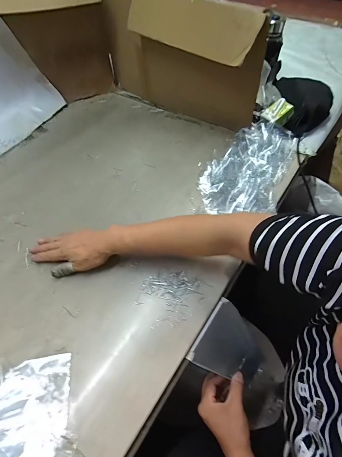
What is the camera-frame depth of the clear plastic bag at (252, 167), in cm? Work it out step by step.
Edges: (202, 172), (287, 172)
Physical size across the view ~ 20.1 cm
Size in the image = 287 - 202 = 85 px
Focal length ~ 230 px
Distance = focal length * physical size / size in the image = 230 * 20.1 / 85 = 54.4 cm
